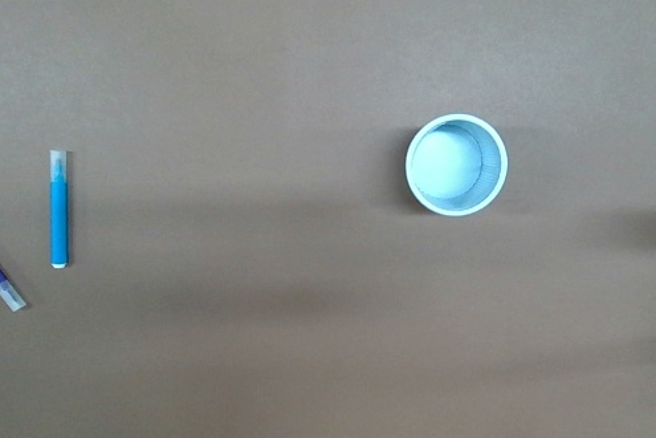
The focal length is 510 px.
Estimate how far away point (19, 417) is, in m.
0.64
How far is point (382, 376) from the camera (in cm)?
61.4
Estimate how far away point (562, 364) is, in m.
0.60
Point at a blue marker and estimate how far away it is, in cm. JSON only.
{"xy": [58, 155], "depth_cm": 55.2}
